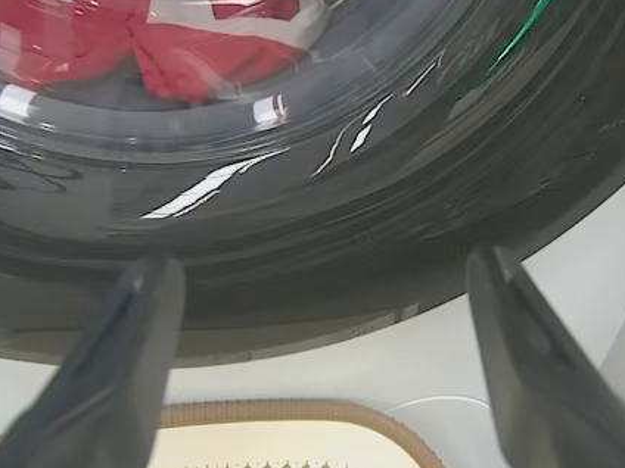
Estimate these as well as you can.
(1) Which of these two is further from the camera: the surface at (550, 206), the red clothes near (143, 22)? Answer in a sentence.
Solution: Depth comparison of the surface at (550, 206) and the red clothes near (143, 22): the farther is the red clothes near (143, 22).
